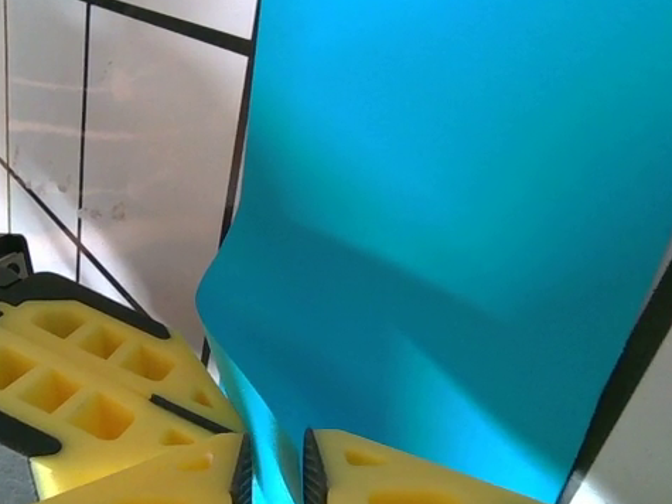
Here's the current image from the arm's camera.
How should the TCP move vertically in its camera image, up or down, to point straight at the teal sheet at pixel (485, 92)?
Up from the camera's view.
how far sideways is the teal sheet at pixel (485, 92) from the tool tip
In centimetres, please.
Should be 3.5 centimeters right.
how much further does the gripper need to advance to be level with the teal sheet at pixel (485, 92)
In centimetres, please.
About 2.8 centimeters, forward only.
